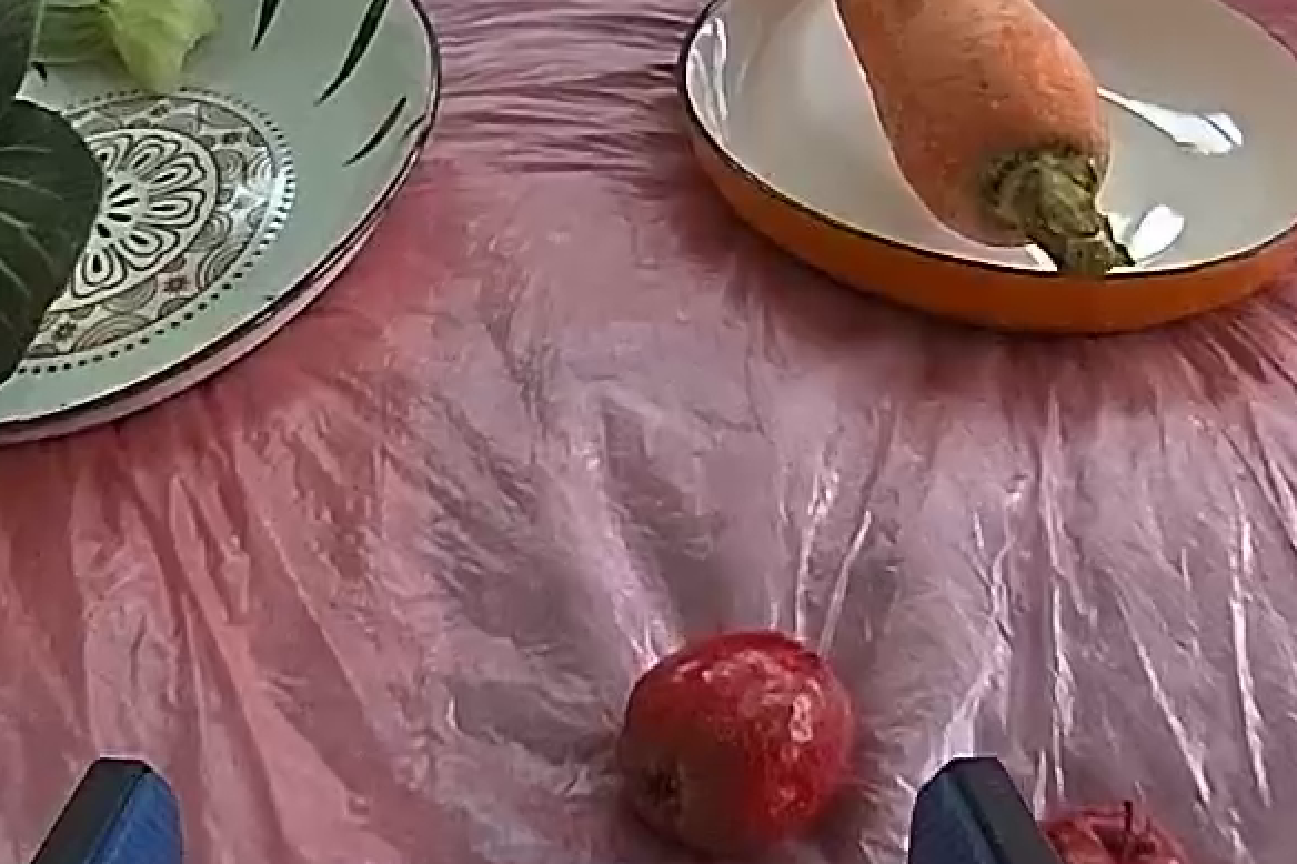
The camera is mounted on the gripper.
1. I'm curious how wide the dark red apple at (742, 729) is.
36 mm.
2. Roughly how far is the dark red apple at (742, 729) from the carrot at (989, 107) in the actual scene?
153 mm.
3. How far would I have to move to get from the patterned plate at (249, 176) to the orange dish at (1222, 136) in a straight line?
255 mm.
